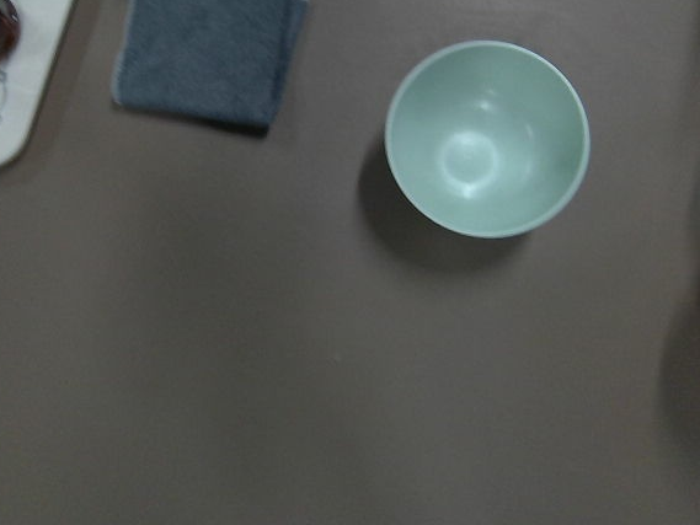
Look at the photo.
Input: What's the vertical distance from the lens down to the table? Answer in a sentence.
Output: It's 42 centimeters up.
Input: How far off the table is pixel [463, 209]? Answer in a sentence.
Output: It's 2 centimeters up.
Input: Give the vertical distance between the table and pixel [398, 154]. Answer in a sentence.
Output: It's 5 centimeters up.
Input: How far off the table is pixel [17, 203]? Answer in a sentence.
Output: Its height is 0 centimeters.
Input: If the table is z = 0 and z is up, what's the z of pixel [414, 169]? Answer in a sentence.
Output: Its height is 3 centimeters.
